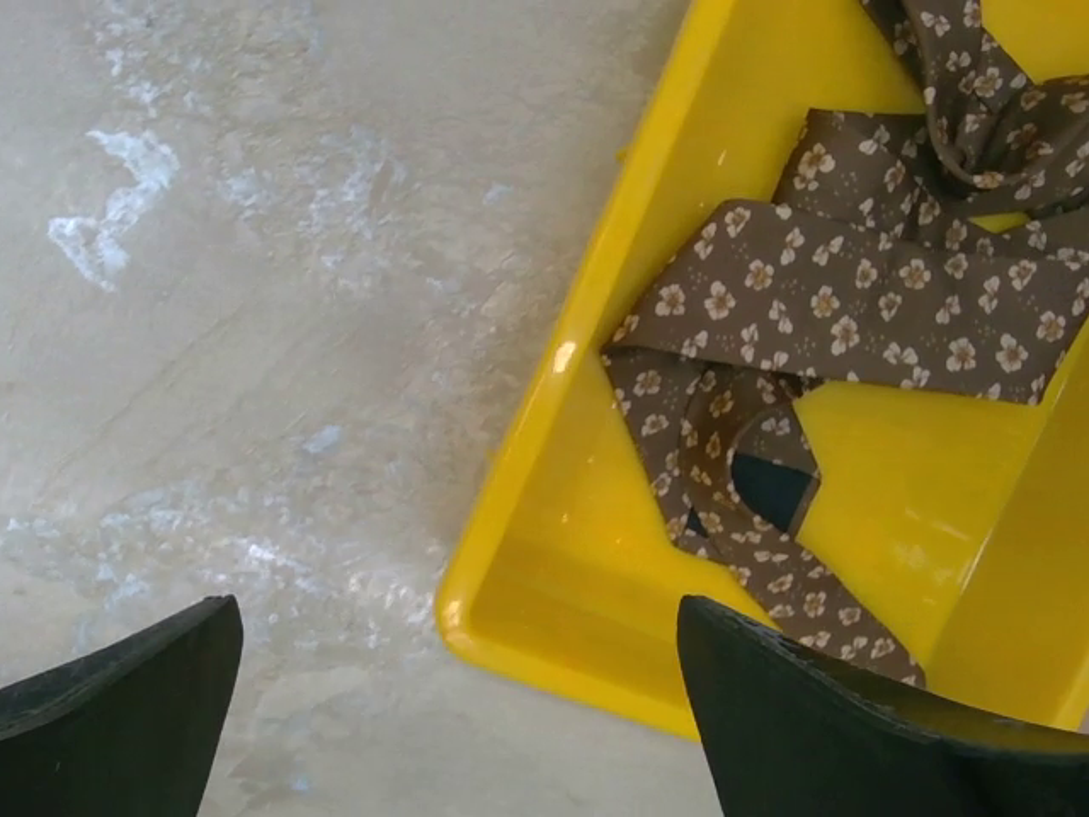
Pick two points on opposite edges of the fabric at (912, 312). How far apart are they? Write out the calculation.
Actual span ≈ 14.5 cm
Edge pixels: (708, 218), (1050, 375)
Apparent span = √((1050 − 708)² + (375 − 218)²) = 376 px
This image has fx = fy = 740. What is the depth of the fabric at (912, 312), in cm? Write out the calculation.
Depth = focal length × actual span / apparent span = 740 × 14.5 / 376 = 28.5 cm
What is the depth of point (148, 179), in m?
0.28
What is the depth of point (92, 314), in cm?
28.0
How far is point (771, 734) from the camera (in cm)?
9.8
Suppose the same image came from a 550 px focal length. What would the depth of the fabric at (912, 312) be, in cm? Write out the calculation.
Depth = focal length × actual span / apparent span = 550 × 14.5 / 376 = 21.2 cm
